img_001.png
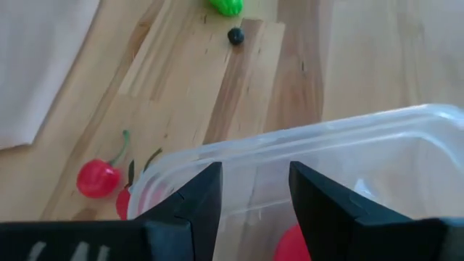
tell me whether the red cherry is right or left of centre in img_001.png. left
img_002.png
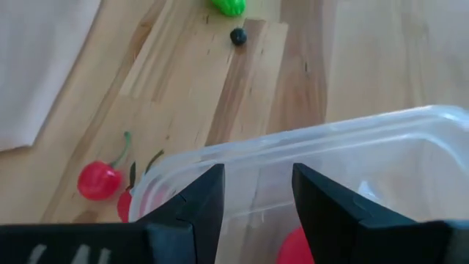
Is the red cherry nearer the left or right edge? left
